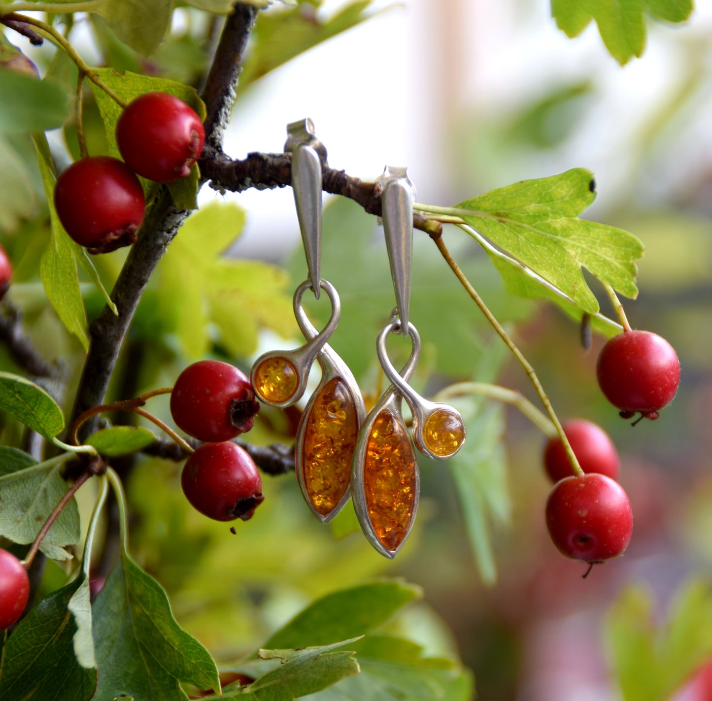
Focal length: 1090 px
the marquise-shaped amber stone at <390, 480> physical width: 0.6 centimeters
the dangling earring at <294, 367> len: 4.5 centimeters
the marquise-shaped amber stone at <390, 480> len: 1.6 centimeters
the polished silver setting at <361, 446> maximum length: 2.5 centimeters
